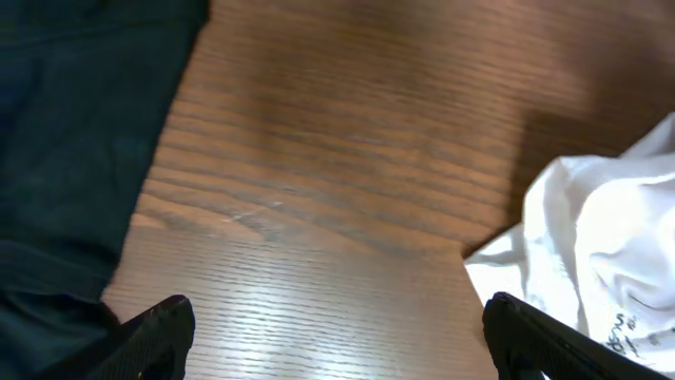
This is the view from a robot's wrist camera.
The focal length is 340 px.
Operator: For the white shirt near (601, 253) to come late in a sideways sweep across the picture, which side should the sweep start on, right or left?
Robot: left
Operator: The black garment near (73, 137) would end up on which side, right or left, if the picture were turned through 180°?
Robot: right
